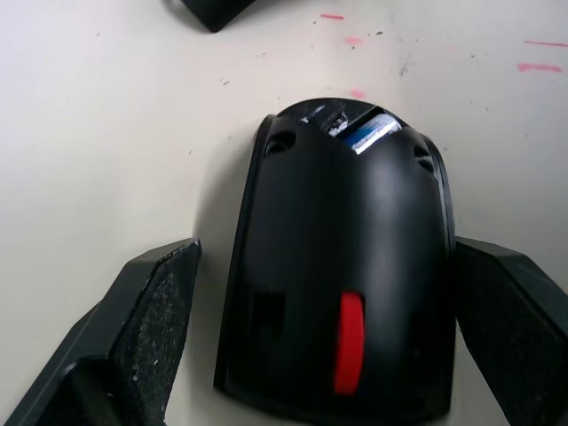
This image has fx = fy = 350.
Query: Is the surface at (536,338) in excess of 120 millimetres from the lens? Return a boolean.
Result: False
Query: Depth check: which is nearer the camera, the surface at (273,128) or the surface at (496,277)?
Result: The surface at (496,277)
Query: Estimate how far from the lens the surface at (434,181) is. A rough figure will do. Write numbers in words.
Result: One hundred five millimetres
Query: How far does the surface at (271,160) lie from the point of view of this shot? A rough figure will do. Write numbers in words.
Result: One hundred one millimetres
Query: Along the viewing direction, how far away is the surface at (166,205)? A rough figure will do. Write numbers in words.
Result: One hundred twelve millimetres
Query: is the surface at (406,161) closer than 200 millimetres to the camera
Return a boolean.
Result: True
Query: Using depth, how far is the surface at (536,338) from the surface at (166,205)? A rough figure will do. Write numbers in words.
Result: One hundred millimetres
